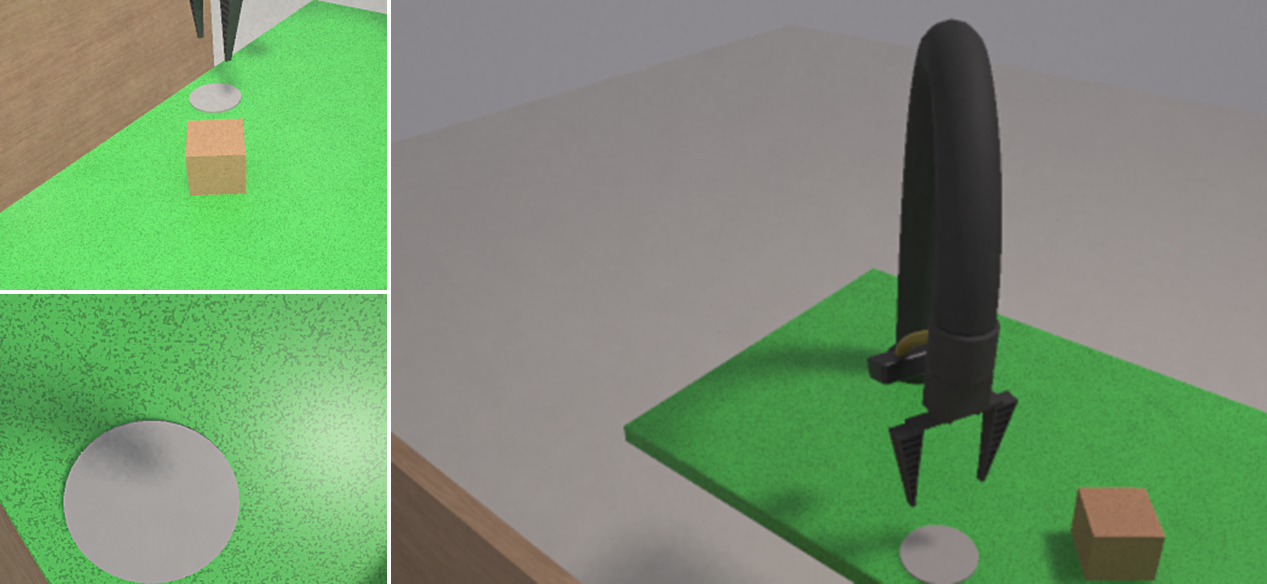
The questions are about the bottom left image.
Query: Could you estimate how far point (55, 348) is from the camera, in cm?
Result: 18.6
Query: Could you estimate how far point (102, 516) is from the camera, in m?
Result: 0.203
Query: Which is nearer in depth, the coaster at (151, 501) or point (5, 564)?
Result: coaster at (151, 501)
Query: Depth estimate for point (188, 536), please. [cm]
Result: 21.1
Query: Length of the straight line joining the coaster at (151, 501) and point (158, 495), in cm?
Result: 0.5
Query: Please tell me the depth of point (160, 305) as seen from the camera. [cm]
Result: 18.7
